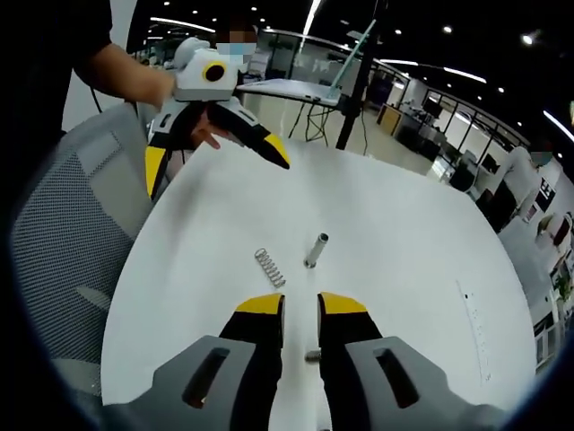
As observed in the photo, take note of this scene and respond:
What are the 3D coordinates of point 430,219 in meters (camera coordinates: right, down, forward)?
(0.355, 0.017, 0.407)

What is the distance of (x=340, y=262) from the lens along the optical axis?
257mm

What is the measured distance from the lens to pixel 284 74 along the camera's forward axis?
14.404 ft

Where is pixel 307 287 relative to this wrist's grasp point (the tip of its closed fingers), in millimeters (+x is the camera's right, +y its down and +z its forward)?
(12, 28, 93)

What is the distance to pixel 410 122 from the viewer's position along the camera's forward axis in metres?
3.78

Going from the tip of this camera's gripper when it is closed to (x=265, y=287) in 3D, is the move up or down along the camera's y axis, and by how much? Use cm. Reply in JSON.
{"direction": "down", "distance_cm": 2.4}

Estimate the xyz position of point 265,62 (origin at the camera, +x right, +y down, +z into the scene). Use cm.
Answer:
(-77.8, -416.7, 402.9)

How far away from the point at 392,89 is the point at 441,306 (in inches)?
249.84

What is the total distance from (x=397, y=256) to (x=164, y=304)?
0.35 metres

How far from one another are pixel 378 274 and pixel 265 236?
6.89 inches

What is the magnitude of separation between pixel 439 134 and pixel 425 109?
836mm

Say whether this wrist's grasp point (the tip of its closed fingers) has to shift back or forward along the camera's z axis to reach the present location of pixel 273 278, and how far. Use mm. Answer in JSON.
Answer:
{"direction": "forward", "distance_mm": 90}

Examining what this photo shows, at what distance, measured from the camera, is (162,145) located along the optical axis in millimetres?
143

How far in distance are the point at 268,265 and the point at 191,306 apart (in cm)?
10.6

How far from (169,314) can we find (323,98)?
0.49 metres

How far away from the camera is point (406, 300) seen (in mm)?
226

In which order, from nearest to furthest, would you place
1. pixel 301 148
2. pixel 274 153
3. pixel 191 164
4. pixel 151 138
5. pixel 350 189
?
pixel 151 138 < pixel 274 153 < pixel 191 164 < pixel 350 189 < pixel 301 148

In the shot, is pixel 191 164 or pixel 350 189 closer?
pixel 191 164

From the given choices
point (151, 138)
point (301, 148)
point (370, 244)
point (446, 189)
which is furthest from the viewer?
point (446, 189)

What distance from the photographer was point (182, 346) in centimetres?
13.1

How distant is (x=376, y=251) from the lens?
0.29 metres

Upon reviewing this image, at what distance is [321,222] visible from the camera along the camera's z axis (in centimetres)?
30.8

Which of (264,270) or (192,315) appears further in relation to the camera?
(264,270)

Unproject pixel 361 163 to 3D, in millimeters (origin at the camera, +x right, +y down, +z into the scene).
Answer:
(200, -145, 525)

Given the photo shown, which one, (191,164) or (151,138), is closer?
(151,138)

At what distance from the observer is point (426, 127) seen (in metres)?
3.70

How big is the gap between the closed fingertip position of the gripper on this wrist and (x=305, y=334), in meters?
0.09
